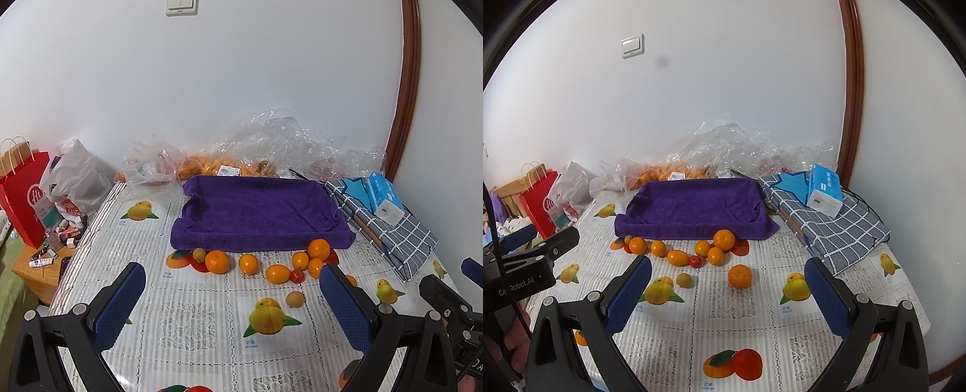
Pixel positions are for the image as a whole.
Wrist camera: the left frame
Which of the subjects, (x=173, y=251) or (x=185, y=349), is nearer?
(x=185, y=349)

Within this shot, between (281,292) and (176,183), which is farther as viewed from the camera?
(176,183)

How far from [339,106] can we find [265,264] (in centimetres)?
56.8

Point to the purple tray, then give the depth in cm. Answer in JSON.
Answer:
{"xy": [260, 207], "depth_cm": 48.7}

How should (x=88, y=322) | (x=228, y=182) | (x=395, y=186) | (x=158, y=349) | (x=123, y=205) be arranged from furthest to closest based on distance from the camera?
(x=395, y=186) → (x=228, y=182) → (x=123, y=205) → (x=158, y=349) → (x=88, y=322)

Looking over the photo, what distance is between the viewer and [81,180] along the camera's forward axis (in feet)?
1.542

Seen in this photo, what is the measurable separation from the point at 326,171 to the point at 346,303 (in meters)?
0.593

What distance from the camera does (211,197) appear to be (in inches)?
19.58

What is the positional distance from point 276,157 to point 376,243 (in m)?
0.370

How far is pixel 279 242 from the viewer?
37.2 centimetres

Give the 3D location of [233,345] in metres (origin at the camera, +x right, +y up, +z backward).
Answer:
(-0.010, -0.199, -0.225)

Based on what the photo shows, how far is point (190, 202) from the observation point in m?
0.412

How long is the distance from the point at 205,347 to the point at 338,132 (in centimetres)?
71.3

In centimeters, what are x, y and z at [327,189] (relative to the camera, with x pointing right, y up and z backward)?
(23.1, 1.9, -52.9)

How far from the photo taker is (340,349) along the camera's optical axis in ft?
0.712

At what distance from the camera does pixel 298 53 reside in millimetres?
502

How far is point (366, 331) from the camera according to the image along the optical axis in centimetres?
5.7

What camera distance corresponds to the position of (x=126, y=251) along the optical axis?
0.336 meters
